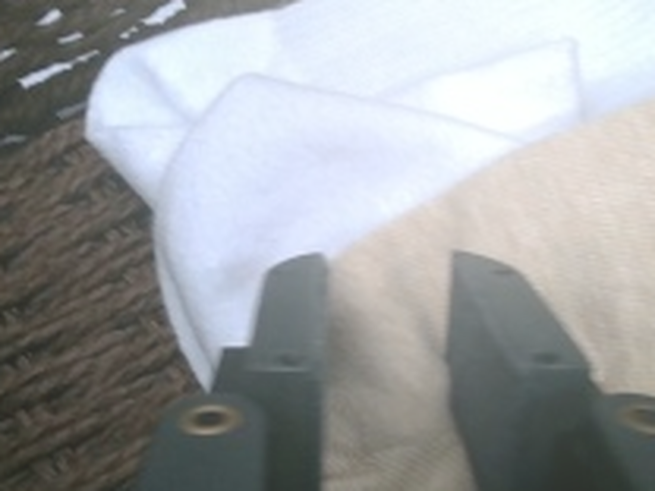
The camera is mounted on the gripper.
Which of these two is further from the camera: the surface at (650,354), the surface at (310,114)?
Between the surface at (650,354) and the surface at (310,114), the object deeper in the scene is the surface at (310,114).
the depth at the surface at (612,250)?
From the lens, the surface at (612,250) is about 11 cm away.
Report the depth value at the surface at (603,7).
The camera is separated from the surface at (603,7) by 16 cm.
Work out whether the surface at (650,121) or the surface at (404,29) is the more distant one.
Of the two, the surface at (650,121) and the surface at (404,29), the farther is the surface at (404,29).
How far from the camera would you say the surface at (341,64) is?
From where the picture was taken, the surface at (341,64) is about 16 cm away.
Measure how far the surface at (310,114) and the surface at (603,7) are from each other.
The vector from the surface at (310,114) to the surface at (603,7) has a length of 8 cm.
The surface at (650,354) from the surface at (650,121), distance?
The distance from the surface at (650,354) to the surface at (650,121) is 4 cm.
